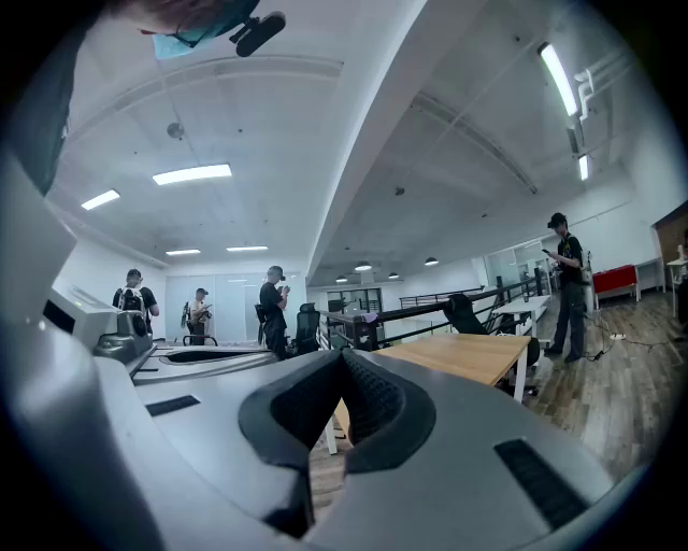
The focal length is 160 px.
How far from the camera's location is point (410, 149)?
216.8 centimetres

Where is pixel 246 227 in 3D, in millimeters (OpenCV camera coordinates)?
(-2835, -1291, 4172)

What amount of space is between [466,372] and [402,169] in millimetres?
3187

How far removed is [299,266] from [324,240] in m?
3.18

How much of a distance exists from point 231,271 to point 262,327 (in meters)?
4.01

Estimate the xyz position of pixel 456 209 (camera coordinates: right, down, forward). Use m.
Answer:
(3.156, -1.792, 3.913)

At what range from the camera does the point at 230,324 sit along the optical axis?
4.43 metres

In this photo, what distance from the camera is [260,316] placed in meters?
1.87

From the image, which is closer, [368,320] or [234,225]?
[368,320]

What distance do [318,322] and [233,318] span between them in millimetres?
3768

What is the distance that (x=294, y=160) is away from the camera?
2438 millimetres

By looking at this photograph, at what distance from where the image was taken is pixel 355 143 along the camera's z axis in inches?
35.56

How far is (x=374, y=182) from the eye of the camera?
292.4 cm

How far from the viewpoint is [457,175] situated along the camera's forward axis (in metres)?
2.71

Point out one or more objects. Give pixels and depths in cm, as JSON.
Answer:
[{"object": "table", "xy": [462, 356], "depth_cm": 73.9}]

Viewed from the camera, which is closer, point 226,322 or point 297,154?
point 297,154

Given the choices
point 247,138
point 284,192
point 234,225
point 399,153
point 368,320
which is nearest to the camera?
point 368,320

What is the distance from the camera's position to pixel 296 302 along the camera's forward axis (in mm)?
5265
